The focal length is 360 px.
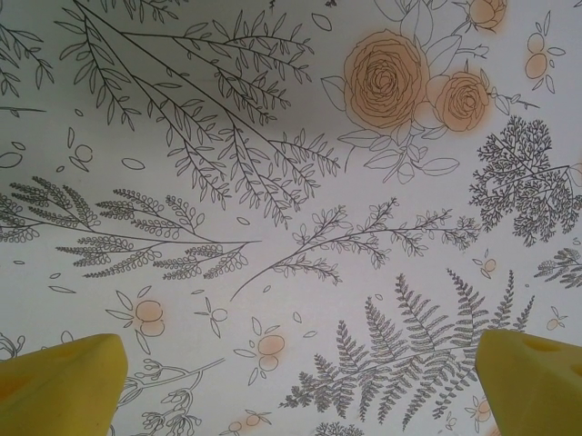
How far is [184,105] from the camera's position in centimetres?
13.1

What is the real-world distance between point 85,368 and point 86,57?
3.93 inches

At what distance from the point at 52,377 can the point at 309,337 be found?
12.1 cm

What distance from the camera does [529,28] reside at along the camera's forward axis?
0.529 feet

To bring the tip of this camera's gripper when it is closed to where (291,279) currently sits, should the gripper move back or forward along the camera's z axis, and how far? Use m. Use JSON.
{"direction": "forward", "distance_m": 0.068}

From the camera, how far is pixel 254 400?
0.570 feet

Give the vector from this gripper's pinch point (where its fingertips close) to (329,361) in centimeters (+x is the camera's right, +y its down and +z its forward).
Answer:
(1.6, 3.8, 8.6)

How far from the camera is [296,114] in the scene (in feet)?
0.469

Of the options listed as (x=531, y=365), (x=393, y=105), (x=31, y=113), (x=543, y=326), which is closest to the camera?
(x=531, y=365)

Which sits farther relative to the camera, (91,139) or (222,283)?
(222,283)

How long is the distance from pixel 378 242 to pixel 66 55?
14.3 cm

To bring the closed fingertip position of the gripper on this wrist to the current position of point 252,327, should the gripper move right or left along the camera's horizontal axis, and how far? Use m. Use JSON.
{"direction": "left", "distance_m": 0.021}

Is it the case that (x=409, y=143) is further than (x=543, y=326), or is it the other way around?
(x=543, y=326)

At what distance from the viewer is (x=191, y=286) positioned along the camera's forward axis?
0.150 meters

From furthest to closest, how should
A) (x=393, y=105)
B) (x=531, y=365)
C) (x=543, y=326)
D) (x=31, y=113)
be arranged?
(x=543, y=326), (x=393, y=105), (x=31, y=113), (x=531, y=365)

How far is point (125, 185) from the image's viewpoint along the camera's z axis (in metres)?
0.132

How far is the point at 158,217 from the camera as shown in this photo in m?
0.139

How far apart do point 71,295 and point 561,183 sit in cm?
24.4

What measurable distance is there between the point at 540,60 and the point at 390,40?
0.265ft

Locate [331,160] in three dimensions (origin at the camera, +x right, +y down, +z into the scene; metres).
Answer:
(0.016, -0.025, 0.152)

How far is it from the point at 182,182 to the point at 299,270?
0.064 metres

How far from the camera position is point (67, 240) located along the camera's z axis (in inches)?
5.19

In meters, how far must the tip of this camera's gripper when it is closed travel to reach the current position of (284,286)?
0.068

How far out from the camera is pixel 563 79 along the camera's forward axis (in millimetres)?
174

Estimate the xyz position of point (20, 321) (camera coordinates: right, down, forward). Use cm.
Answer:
(-10.5, 3.9, 13.5)

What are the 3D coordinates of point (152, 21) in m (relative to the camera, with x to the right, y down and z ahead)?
(-0.049, -0.068, 0.121)

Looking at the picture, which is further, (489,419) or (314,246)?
(489,419)
